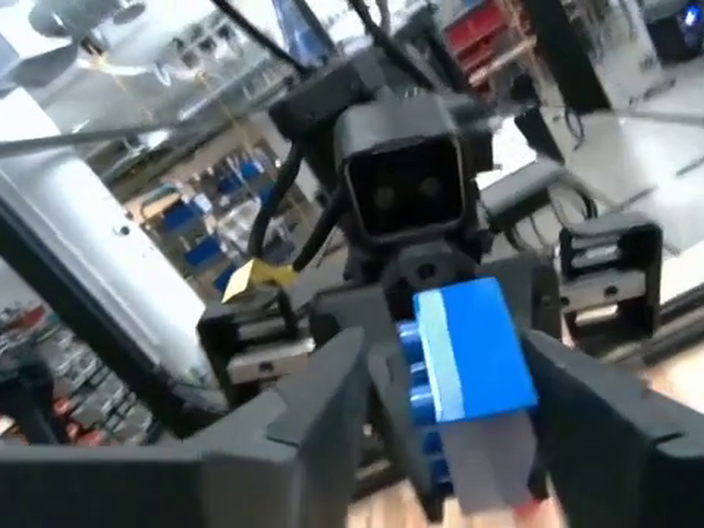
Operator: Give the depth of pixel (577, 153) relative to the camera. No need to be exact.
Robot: ~3.8 m
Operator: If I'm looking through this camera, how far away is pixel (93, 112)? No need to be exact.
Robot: ~4.6 m
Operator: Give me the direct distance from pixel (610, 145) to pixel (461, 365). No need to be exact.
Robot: ~4.1 m
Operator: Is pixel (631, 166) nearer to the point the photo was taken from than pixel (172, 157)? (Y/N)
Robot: Y
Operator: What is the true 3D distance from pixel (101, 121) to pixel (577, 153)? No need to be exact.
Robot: ~4.3 m
